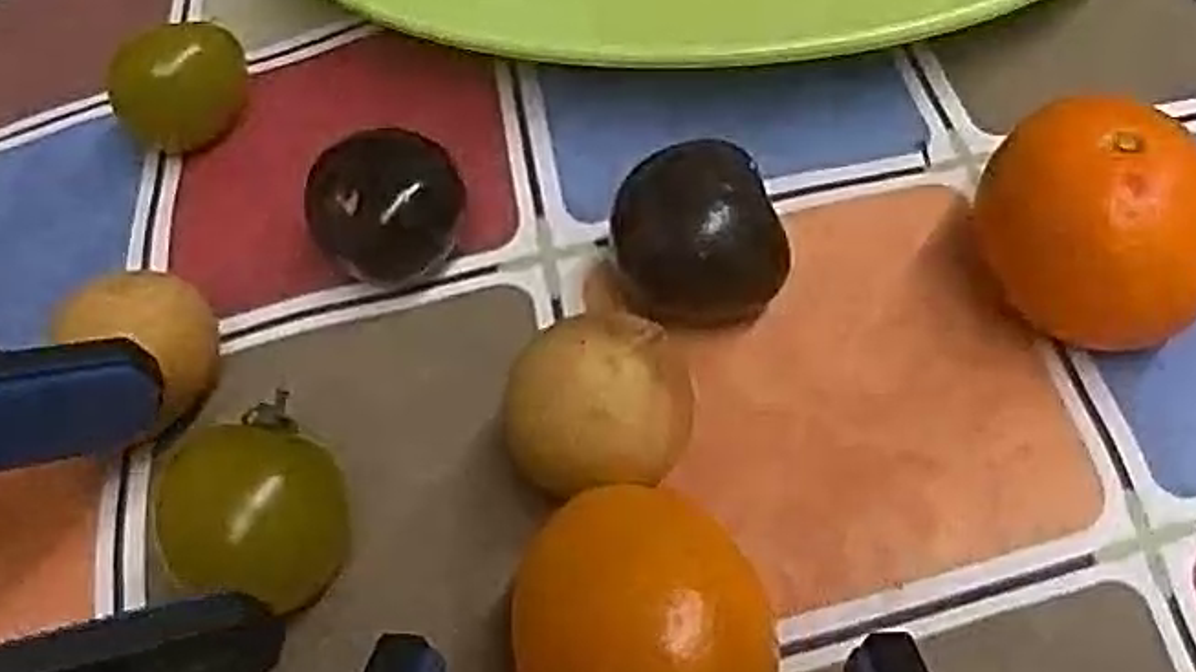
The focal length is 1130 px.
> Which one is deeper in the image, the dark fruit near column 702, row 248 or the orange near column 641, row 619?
dark fruit
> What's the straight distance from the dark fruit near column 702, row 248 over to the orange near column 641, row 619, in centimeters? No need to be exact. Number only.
6
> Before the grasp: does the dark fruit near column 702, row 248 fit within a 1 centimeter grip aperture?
No.
